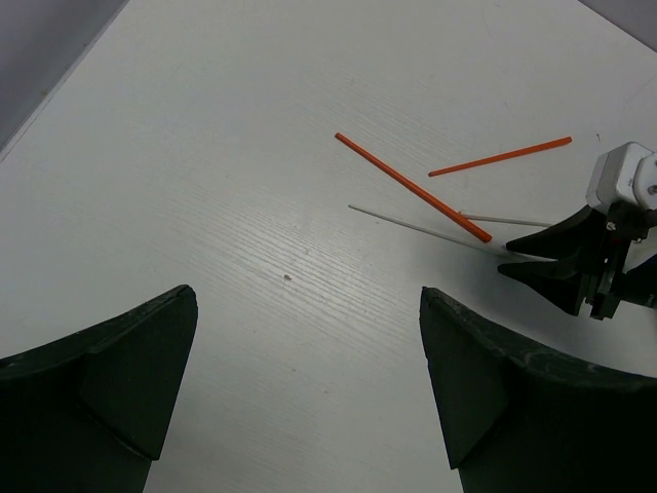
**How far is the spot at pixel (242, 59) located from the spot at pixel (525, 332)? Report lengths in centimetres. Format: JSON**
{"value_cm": 38.8}

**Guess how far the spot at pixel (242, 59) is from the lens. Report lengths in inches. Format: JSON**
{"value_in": 15.3}

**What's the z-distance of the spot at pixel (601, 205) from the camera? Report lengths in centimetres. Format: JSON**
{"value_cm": 25.1}

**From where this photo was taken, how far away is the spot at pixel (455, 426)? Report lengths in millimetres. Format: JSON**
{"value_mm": 109}

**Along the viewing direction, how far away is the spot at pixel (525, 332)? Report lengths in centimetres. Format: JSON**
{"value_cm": 40.0}

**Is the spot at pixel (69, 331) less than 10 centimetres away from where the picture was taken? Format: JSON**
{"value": false}

